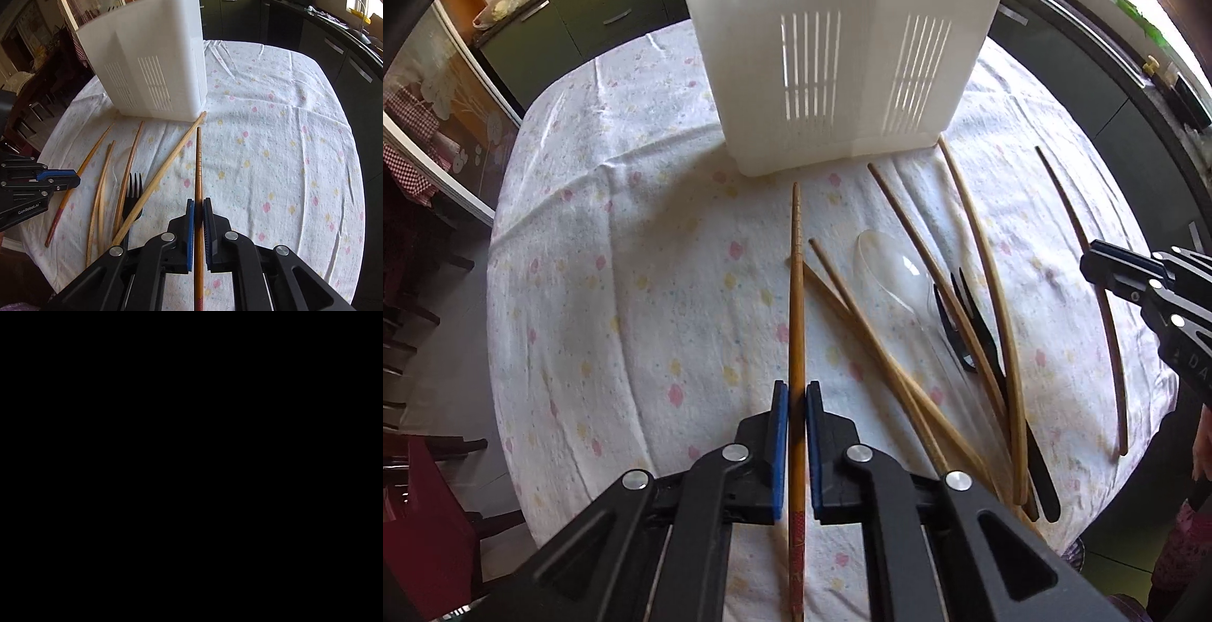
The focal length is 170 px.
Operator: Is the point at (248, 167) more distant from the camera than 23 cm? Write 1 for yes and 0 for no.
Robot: 0
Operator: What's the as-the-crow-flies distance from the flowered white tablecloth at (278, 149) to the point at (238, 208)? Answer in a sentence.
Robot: The Euclidean distance from the flowered white tablecloth at (278, 149) to the point at (238, 208) measures 8.5 cm.
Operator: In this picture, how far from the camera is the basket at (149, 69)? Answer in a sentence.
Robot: Looking through the camera, the basket at (149, 69) is about 15.3 cm away.
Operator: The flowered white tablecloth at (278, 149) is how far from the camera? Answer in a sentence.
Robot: Seen from the camera, the flowered white tablecloth at (278, 149) lies at a depth of 17.6 cm.
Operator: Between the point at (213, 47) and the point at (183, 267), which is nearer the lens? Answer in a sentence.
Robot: Comparing how far the point at (183, 267) and the point at (213, 47) are from the camera, the nearer is the point at (183, 267).
